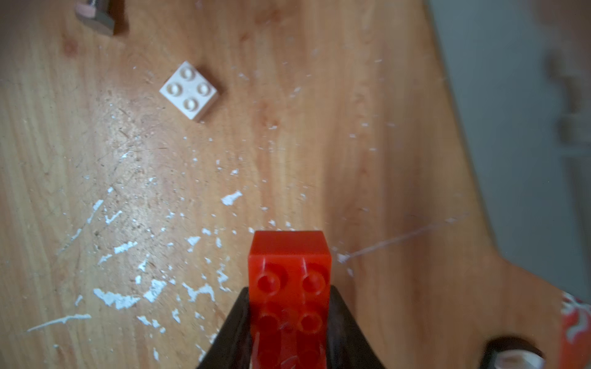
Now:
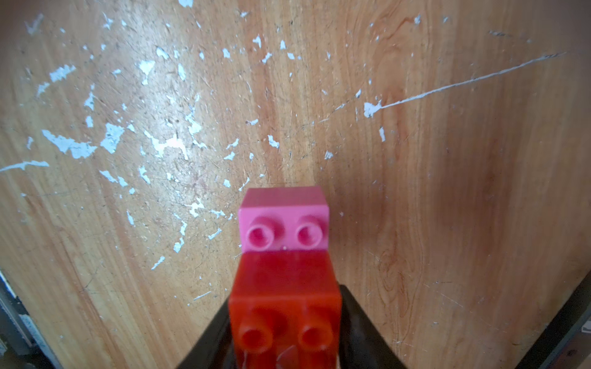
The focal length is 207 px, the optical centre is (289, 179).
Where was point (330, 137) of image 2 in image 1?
hidden
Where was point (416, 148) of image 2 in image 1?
[371, 279]
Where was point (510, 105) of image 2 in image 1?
[420, 251]
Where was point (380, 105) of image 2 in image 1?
[348, 255]
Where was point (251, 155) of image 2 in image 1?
hidden
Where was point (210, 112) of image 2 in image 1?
[235, 266]
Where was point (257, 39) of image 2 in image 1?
[272, 221]
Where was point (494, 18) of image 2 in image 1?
[405, 208]
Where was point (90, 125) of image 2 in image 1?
[138, 281]
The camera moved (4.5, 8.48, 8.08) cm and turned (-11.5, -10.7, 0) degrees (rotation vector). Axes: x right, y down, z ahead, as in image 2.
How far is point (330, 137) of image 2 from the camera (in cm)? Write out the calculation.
In image 1: hidden, so can't triangulate
Depth by eye ≈ 15.9 cm
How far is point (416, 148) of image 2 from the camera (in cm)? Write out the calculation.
In image 1: (371, 279)
Lens distortion: small, but non-square pixels can throw off triangulation
Depth by eye ≈ 16.2 cm
